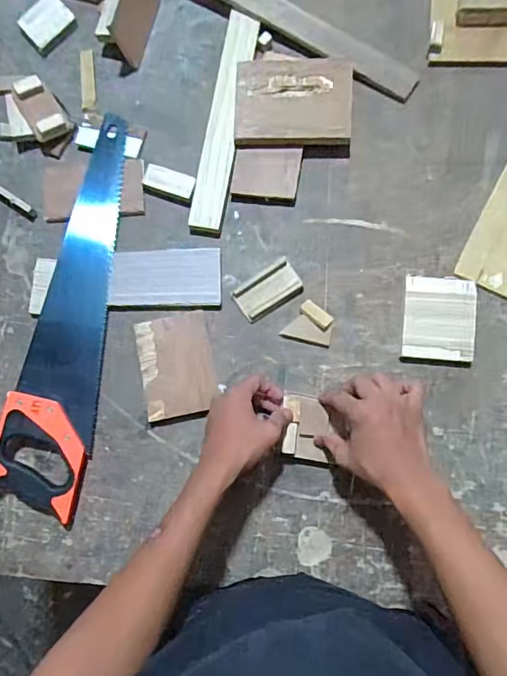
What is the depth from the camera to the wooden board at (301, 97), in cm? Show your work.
Edge pixels: (235, 103), (352, 103)
Physical size across the line of sight: about 14.7 cm
Size in pixels = 352 - 235 = 117 px
Focal length: about 500 px
Distance = focal length * physical size / size in pixels = 500 * 14.7 / 117 = 62.8 cm
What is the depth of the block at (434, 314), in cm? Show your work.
Edge pixels: (438, 277), (438, 361)
Physical size across the line of sight: about 10.3 cm
Size in pixels = 361 - 277 = 84 px
Distance = focal length * physical size / size in pixels = 500 * 10.3 / 84 = 61.3 cm
